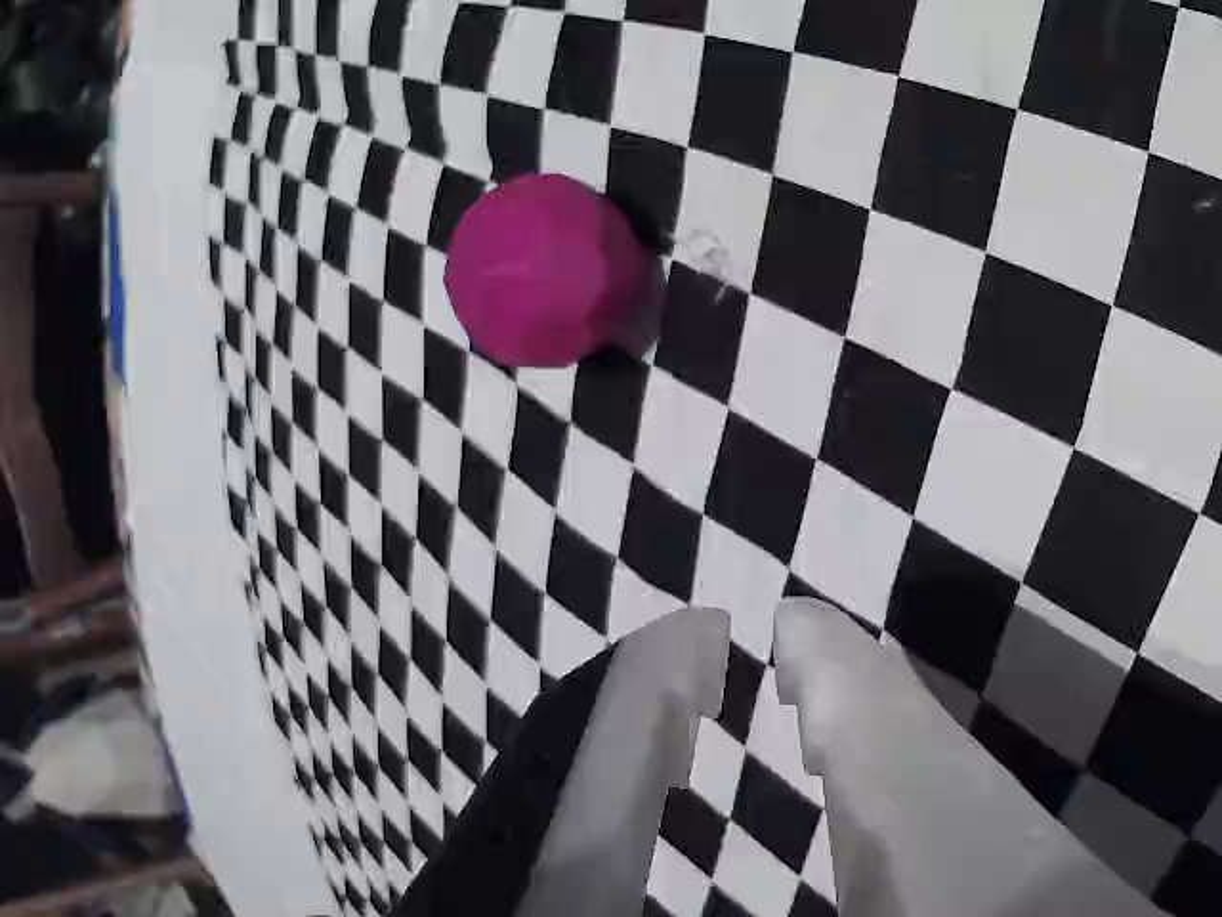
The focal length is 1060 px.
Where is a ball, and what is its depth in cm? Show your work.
Location: (550, 268)
Edge pixels: (458, 317), (629, 224)
Apparent size = √((629 − 458)² + (317 − 224)²) = 195 px
Real size ≈ 3.3 cm
Distance = focal length × real size / apparent size = 1060 × 3.3 / 195 = 17.9 cm
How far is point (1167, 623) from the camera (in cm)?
12.3
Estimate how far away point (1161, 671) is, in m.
0.124
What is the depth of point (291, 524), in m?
0.346
